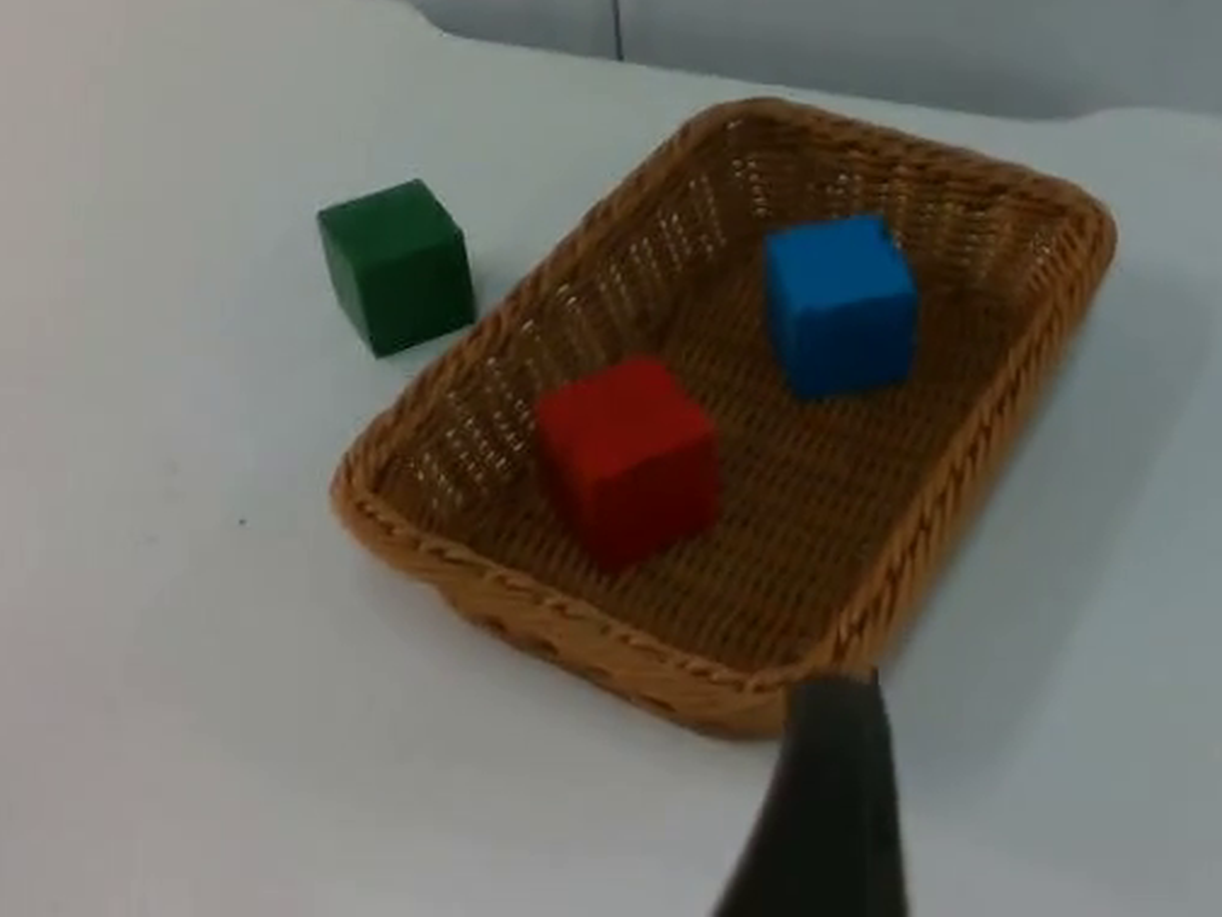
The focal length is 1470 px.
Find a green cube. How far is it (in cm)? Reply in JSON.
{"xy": [393, 240], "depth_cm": 61.5}
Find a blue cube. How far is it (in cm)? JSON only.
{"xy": [838, 277], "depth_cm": 56.9}
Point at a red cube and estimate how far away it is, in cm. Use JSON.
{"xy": [630, 446], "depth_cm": 50.6}
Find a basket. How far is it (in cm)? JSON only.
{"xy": [850, 492], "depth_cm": 55.7}
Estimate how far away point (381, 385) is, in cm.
62.4
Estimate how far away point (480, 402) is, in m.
0.55
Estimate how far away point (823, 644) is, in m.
0.45
